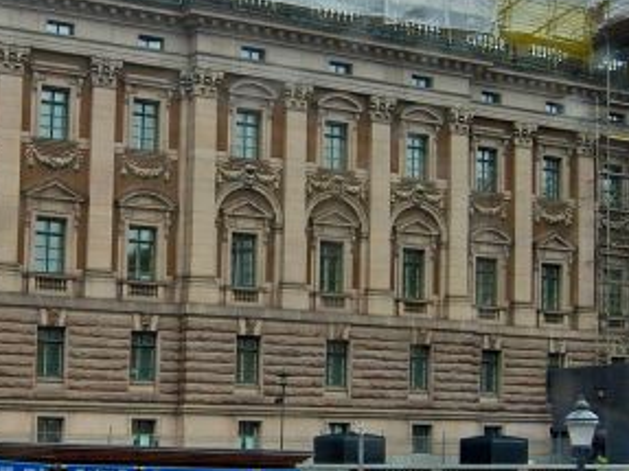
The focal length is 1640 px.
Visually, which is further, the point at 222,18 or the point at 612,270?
the point at 612,270

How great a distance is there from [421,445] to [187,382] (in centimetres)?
1039

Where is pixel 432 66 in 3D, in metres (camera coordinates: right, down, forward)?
(4.51, -6.46, 63.29)

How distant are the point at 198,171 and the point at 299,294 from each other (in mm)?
5875

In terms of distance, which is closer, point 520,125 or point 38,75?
point 38,75

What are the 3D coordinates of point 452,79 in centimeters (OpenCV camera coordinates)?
(531, -602, 6398)

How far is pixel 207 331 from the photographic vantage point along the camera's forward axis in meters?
56.9

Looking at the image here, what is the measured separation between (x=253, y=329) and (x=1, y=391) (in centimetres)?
961

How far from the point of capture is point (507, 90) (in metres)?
66.0

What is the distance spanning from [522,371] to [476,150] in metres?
8.78

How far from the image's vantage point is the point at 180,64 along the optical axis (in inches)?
2262

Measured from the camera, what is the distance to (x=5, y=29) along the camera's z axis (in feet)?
177

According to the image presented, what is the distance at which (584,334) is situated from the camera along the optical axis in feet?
219

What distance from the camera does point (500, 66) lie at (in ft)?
215

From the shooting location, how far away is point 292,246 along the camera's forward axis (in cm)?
5899

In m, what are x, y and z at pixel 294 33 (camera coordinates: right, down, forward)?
(-0.71, -7.32, 59.56)

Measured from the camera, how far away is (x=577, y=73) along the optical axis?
68.0 metres

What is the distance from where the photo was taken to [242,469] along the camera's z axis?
98.2 feet

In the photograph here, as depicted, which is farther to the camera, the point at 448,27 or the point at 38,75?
the point at 448,27

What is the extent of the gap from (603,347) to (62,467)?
42.6m

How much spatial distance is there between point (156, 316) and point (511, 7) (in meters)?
22.8
